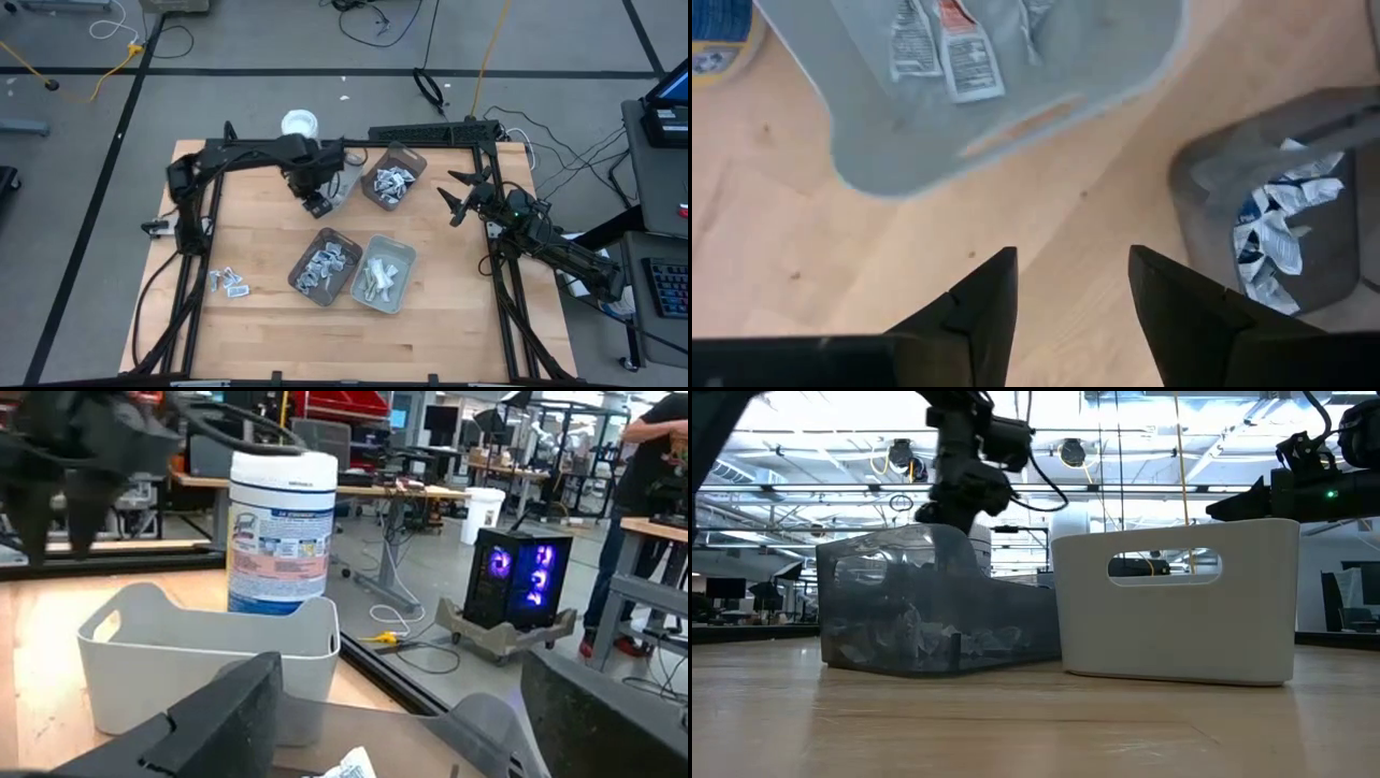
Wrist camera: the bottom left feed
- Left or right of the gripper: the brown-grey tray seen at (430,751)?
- Right
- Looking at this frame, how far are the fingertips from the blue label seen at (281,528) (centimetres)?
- 40.1 centimetres
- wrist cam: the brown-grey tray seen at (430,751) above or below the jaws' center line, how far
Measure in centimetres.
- Down: 20.5 centimetres
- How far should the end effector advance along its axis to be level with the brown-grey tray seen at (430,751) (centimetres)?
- 22.5 centimetres
